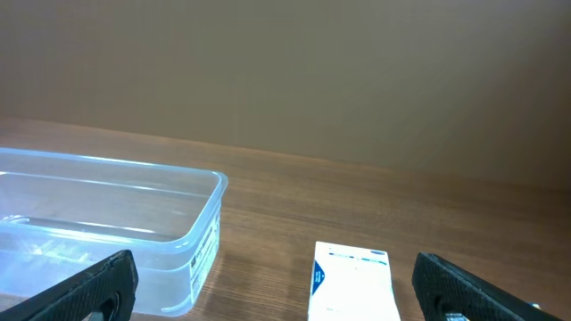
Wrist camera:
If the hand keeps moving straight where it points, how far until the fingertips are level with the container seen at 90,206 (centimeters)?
I'd say 24.1 cm.

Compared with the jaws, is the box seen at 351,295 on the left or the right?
Right, as far as I can tell.

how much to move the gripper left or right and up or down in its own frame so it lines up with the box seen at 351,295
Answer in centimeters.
The sideways and vertical offset from the gripper's axis to the box seen at 351,295 is 6.2 cm to the right and 15.1 cm down.

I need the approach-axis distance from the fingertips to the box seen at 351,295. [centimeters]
Close to 11.6 cm.

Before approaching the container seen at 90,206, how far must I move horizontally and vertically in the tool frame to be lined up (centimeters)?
Move 25.2 cm to the left and 13.9 cm down.

